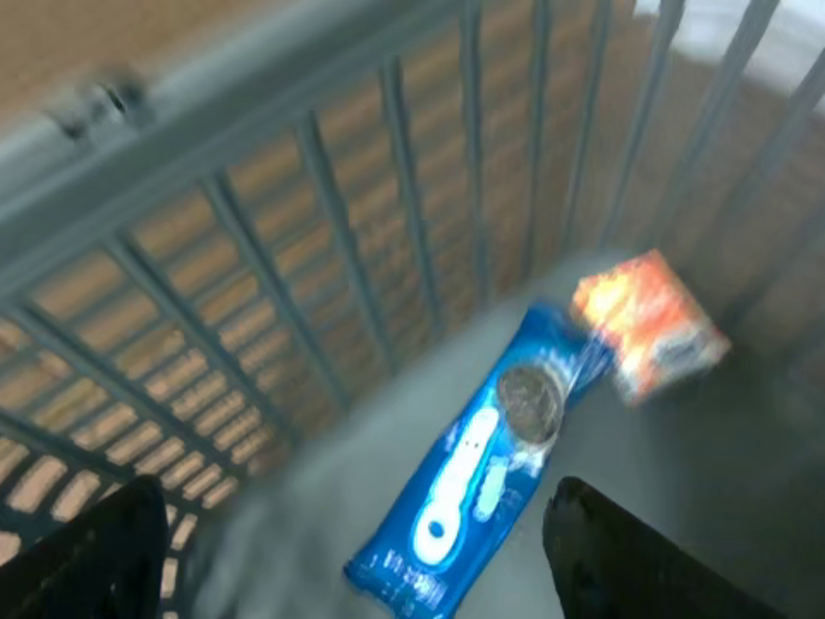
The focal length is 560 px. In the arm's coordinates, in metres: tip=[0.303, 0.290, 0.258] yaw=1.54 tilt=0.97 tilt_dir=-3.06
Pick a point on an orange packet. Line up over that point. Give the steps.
Orange packet: pixel (636, 306)
Going straight down, the gripper lands at: (420, 584)
Error right in the picture ≈ 0.137 m
Error up in the picture ≈ 0.150 m
Picture right, in the arm's axes = (cos(yaw), sin(yaw)) = (cos(1.54), sin(1.54)) = (0.031, 1.000)
Picture up, in the arm's axes = (-sin(yaw), cos(yaw)) = (-1.000, 0.031)
Move = error right * picture right + error up * picture up = 0.137 * (0.031, 1.000) + 0.150 * (-1.000, 0.031) = (-0.146, 0.142) m
New position = tip + move = (0.303, 0.290) + (-0.146, 0.142) = (0.157, 0.432) m
Length of the move = sqrt((-0.146)^2 + 0.142^2) = 0.204 m
Lined up to begin with (within 0.02 m)? 0.204 >= 0.02, so no
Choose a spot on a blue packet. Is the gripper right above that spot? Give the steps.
Blue packet: pixel (420, 564)
Going straight down, the gripper lands at: (420, 584)
Error right in the picture ≈ 0.001 m
Error up in the picture ≈ 0.009 m
Picture right, in the arm's axes = (cos(yaw), sin(yaw)) = (cos(1.54), sin(1.54)) = (0.031, 1.000)
Picture up, in the arm's axes = (-sin(yaw), cos(yaw)) = (-1.000, 0.031)
Move = error right * picture right + error up * picture up = 0.001 * (0.031, 1.000) + 0.009 * (-1.000, 0.031) = (-0.009, 0.001) m
New position = tip + move = (0.303, 0.290) + (-0.009, 0.001) = (0.294, 0.291) m
Length of the move = sqrt((-0.009)^2 + 0.001^2) = 0.009 m
Lined up (within 0.02 m)? 0.009 < 0.02, so yes
